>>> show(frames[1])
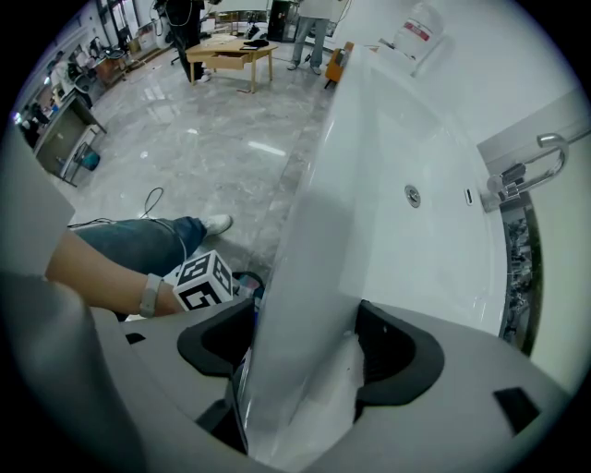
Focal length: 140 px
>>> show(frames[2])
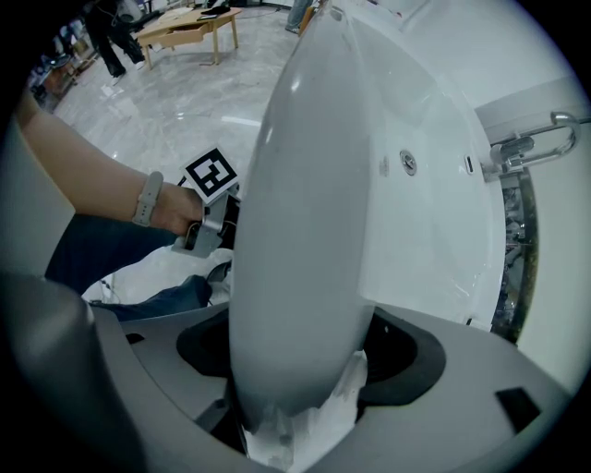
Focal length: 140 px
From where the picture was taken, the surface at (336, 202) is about 0.073 m away.
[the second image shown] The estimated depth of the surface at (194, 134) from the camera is 0.645 m.
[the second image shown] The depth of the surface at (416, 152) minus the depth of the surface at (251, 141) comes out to -0.480 m.
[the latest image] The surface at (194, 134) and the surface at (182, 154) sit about 0.157 m from each other.
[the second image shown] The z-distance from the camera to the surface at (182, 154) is 0.634 m.
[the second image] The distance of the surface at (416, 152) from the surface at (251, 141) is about 0.858 m.
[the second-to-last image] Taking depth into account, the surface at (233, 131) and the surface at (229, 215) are 0.721 m apart.
